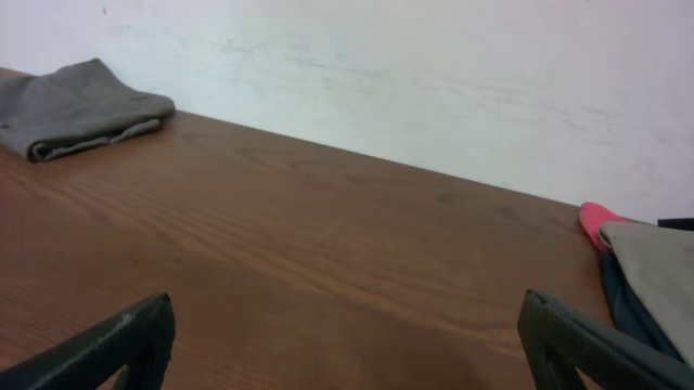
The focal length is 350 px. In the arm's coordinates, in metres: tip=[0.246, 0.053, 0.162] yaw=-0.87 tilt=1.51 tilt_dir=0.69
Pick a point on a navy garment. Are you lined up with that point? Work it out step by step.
Navy garment: at (634, 321)
Spot straight below the gripper: below the picture
Error right in the picture ≈ 0.294 m
Error up in the picture ≈ 0.170 m
Picture right, in the arm's axes = (cos(yaw), sin(yaw)) = (cos(-0.87), sin(-0.87)) = (0.645, -0.764)
Picture up, in the arm's axes = (-sin(yaw), cos(yaw)) = (0.764, 0.645)
Move = error right × picture right + error up × picture up = 0.294 × (0.645, -0.764) + 0.170 × (0.764, 0.645) = (0.320, -0.115) m
Goal = tip + move = (0.246, 0.053) + (0.320, -0.115) = (0.566, -0.062) m
Distance to move = √(0.320² + (-0.115)²) = 0.340 m
Lined up (within 0.02 m)? 0.340 ≥ 0.02, so no
